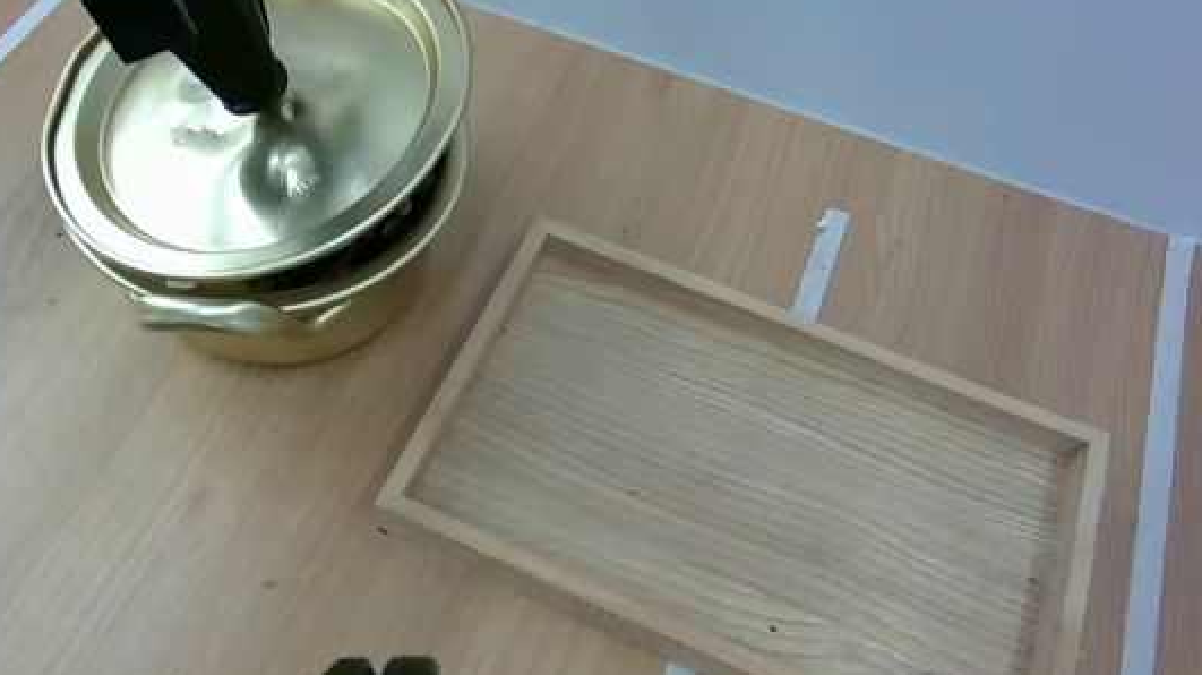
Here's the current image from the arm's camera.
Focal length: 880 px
| object length the tray | 26.0 centimeters. |
| estimated 3D distance, the tray at [750, 476] to the lid at [331, 80] | 23.3 centimeters. |
| the tray depth (from camera) | 36.4 centimeters. |
